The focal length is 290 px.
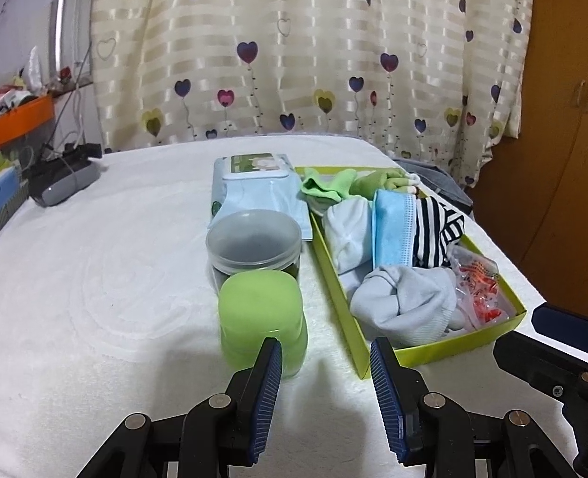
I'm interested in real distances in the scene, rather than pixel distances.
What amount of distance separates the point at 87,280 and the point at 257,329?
0.22 m

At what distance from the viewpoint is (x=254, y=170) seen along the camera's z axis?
0.27m

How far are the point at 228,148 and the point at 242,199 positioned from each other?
33.1 cm

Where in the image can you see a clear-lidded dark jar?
(254, 242)

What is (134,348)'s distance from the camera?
0.618 ft

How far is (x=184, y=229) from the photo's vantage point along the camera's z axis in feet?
1.03

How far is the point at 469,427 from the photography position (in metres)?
0.05

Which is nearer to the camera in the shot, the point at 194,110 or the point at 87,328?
the point at 87,328

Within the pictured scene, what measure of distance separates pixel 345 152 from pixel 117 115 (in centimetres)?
54.3

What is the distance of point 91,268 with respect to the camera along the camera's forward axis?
0.26 m

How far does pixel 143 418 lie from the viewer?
0.07 meters

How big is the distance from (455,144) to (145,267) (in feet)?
3.52

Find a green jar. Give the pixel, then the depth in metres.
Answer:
(259, 313), 0.150 metres

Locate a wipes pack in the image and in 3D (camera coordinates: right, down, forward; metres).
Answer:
(254, 172), at (-0.038, -0.064, 0.271)

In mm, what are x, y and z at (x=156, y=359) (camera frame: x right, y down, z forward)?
(-104, 85, 183)

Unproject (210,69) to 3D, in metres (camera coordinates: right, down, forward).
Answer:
(-0.224, -0.439, 0.637)

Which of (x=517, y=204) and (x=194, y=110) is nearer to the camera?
(x=194, y=110)

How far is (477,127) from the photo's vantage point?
2.670ft

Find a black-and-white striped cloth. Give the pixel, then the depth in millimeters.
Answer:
(438, 228), 233 millimeters

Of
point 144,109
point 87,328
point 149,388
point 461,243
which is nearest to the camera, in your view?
point 149,388

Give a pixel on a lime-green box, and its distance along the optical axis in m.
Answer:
[443,351], 0.172 m

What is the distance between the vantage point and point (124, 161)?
0.51m
